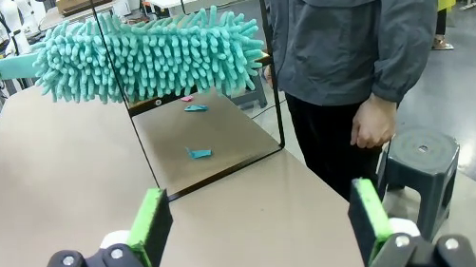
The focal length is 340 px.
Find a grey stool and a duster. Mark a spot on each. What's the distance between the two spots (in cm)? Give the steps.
Grey stool: at (420, 157), depth ≈ 104.8 cm
Duster: at (150, 58), depth ≈ 40.0 cm
Gap in the image plane ≈ 75.6 cm
Depth gap = 104.8 - 40.0 = 64.8 cm
Total distance = sqrt(gap in the image plane^2 + depth gap^2) = sqrt(75.6^2 + 64.8^2) = 99.6 cm
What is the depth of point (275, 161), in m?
0.518
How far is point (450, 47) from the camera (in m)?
2.394
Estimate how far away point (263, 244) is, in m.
0.382
